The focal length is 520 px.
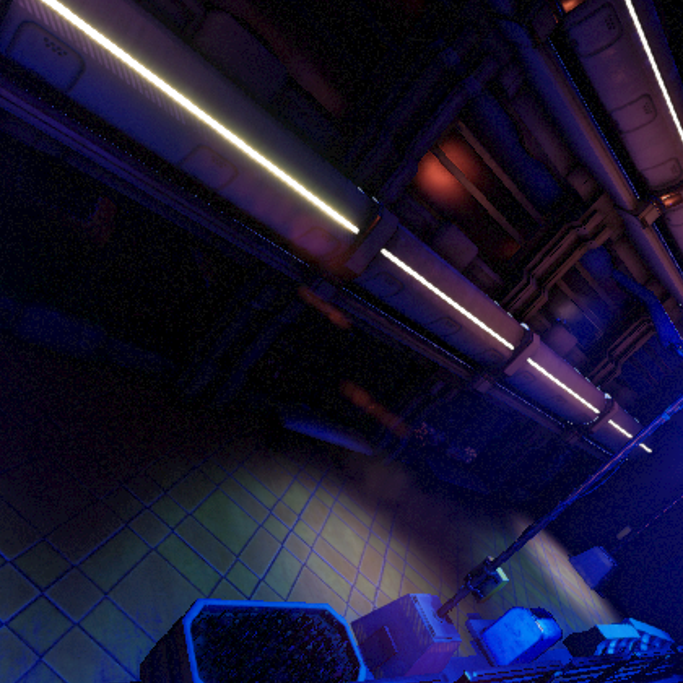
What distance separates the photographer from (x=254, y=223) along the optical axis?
747 centimetres

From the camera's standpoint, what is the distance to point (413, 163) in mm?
8264

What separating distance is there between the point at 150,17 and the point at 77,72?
956 millimetres

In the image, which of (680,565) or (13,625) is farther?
(680,565)

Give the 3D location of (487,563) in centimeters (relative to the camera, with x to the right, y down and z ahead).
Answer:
(200, 305, 707)

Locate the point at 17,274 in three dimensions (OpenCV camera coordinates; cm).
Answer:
(-459, -95, 744)

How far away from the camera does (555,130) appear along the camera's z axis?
9.41 m

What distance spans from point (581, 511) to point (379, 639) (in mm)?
13727

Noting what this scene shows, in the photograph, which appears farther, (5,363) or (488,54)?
(488,54)

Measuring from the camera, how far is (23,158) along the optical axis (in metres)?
6.66

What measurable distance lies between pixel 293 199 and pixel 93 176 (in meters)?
2.65

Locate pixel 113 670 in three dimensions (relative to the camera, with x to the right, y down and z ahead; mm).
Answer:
(-2141, 3096, 4850)

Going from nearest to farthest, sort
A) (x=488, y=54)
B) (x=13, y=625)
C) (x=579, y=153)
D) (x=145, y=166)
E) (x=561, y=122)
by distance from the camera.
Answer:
(x=13, y=625), (x=145, y=166), (x=488, y=54), (x=561, y=122), (x=579, y=153)

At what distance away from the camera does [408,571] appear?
9686 millimetres

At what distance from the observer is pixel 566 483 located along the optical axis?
727 inches

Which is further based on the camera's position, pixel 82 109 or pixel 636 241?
pixel 636 241

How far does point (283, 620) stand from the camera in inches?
220

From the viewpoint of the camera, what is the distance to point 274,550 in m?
7.66

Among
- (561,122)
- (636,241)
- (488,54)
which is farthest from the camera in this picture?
(636,241)

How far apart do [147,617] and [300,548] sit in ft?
9.73

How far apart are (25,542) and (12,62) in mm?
4893

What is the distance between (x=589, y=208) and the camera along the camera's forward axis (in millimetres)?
10424

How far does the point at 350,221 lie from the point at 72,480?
16.2ft
